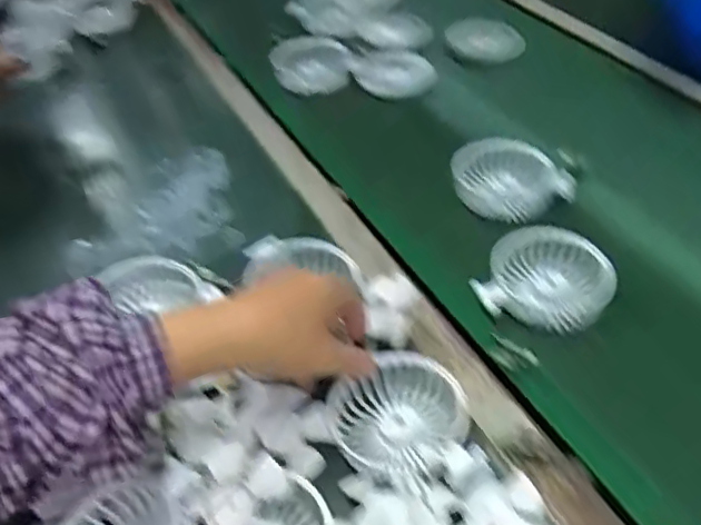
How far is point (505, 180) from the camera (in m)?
0.623
